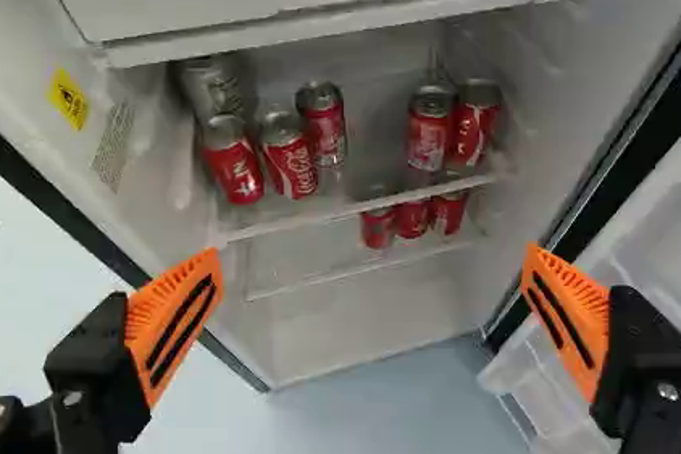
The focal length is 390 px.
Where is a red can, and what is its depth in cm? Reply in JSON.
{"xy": [229, 152], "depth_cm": 41.6}
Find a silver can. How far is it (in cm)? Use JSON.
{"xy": [212, 83], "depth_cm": 41.9}
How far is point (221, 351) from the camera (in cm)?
50.5
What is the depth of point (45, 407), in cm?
10.5
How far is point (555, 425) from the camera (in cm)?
52.0
